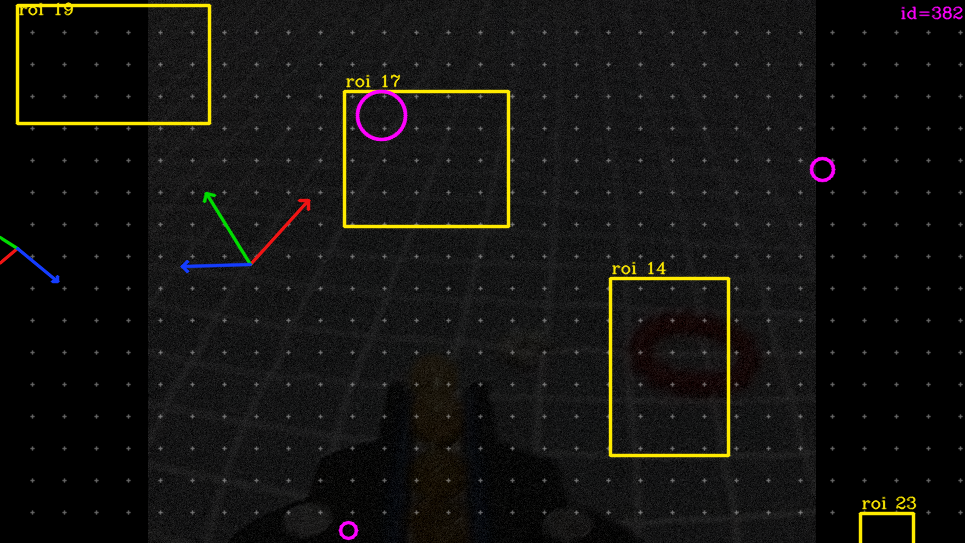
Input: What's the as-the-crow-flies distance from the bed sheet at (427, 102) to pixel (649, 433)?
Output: 16.1 inches
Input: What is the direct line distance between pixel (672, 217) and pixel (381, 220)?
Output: 8.8 inches
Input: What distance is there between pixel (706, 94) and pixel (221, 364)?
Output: 22.5 inches
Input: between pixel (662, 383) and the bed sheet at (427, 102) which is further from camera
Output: the bed sheet at (427, 102)
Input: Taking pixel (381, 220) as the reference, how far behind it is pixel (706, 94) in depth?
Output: 7.8 inches
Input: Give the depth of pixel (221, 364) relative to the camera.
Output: 12.9 inches
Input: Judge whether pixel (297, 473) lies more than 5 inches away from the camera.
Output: yep
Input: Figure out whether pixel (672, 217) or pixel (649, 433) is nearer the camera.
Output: pixel (649, 433)
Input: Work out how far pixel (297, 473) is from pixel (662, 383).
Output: 7.9 inches
